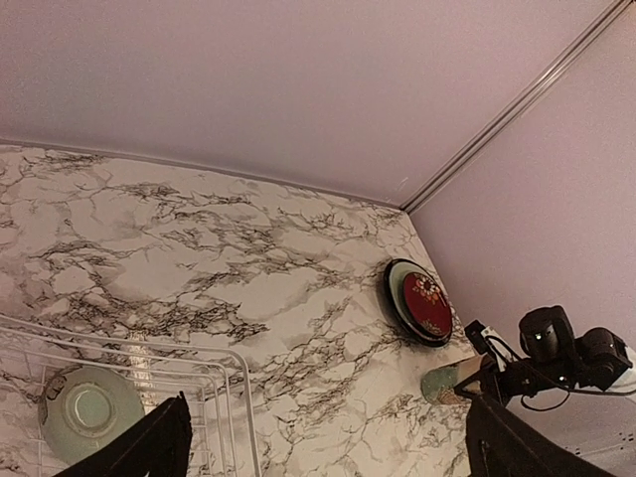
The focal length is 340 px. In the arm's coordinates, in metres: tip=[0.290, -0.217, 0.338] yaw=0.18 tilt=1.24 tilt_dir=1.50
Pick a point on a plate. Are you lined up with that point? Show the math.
Plate: pixel (89, 404)
Going straight down, the gripper lands at: (162, 455)
Gap right in the picture: about -0.087 m
Gap up in the picture: about 0.023 m
Picture right, in the arm's axes = (cos(yaw), sin(yaw)) = (cos(0.18), sin(0.18)) = (0.984, 0.179)
Picture up, in the arm's axes = (-sin(yaw), cos(yaw)) = (-0.179, 0.984)
Move = gap right * picture right + gap up * picture up = -0.087 * (0.984, 0.179) + 0.023 * (-0.179, 0.984) = (-0.090, 0.007) m
Goal = tip + move = (0.290, -0.217) + (-0.090, 0.007) = (0.200, -0.210) m
Length of the move = sqrt((-0.090)^2 + 0.007^2) = 0.090 m
Lined up (within 0.02 m)? 0.090 >= 0.02, so no
